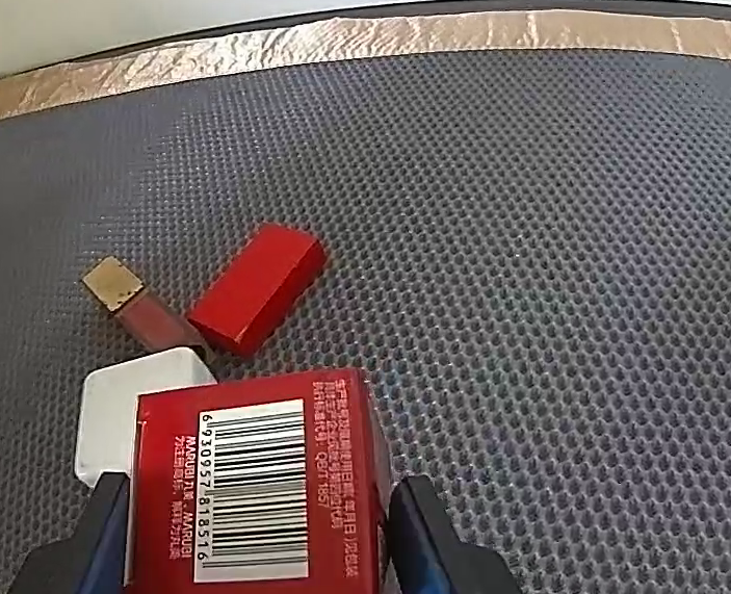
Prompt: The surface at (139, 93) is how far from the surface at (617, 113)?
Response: 0.321 m

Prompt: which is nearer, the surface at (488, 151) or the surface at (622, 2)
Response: the surface at (488, 151)

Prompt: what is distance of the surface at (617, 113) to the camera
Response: 0.296 m

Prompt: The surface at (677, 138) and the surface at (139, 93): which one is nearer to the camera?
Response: the surface at (677, 138)

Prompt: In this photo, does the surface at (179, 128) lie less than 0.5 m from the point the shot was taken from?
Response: yes

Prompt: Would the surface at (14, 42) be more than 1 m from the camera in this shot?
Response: no

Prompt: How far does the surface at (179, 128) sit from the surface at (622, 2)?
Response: 0.305 m

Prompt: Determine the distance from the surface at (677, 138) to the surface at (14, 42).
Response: 0.577 m

